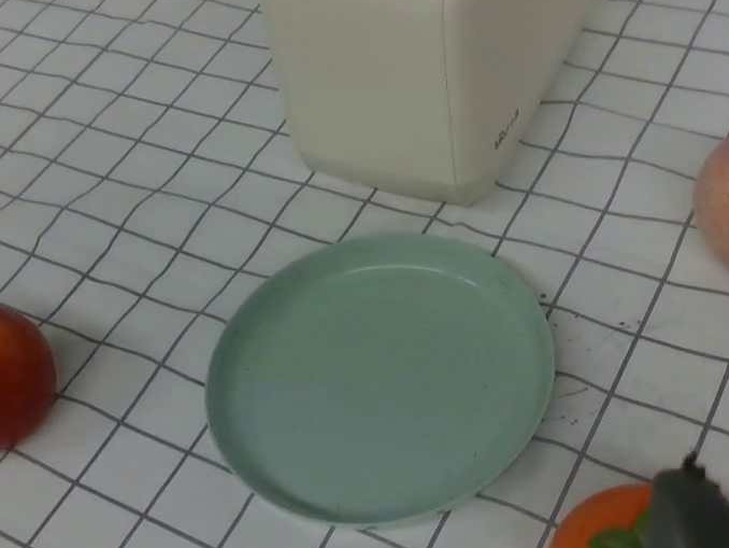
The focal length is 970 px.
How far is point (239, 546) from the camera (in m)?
0.486
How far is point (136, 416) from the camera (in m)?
0.552
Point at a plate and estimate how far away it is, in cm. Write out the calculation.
Position in the image: (382, 371)
Endpoints: (205, 403), (554, 357)
Apparent span = √((554 - 205)² + (403 - 357)²) = 352 px
Real span ≈ 18.6 cm
Depth = focal length × real span / apparent span = 970 × 18.6 / 352 = 51.3 cm
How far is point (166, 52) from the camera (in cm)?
78.5
